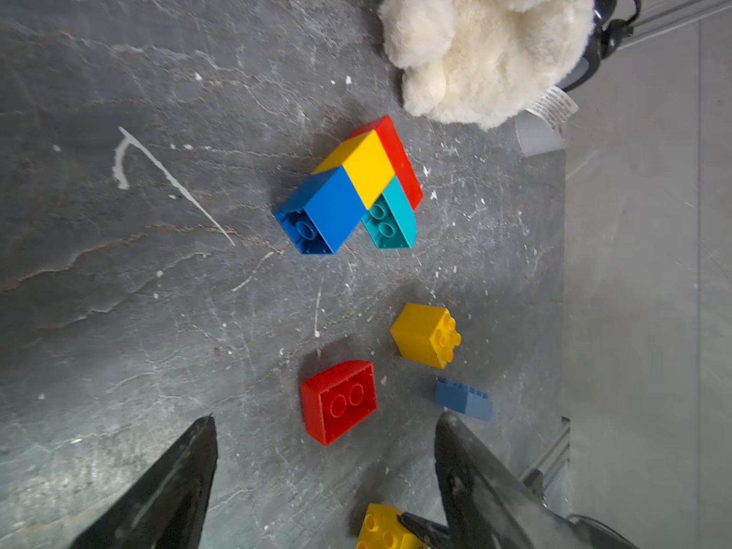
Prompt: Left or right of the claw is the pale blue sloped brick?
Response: right

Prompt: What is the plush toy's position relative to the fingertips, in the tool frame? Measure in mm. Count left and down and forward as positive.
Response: (-119, -113, 213)

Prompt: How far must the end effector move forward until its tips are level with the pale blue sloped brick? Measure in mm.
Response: 136

